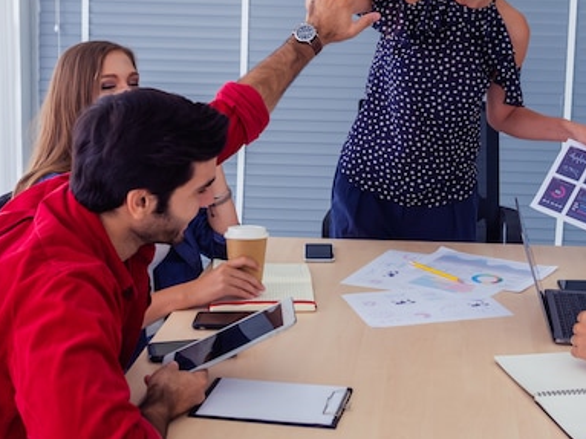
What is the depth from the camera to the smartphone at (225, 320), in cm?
174.1
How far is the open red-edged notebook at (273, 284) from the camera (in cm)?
189.6
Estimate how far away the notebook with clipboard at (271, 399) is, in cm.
139.4
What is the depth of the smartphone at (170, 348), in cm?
159.6
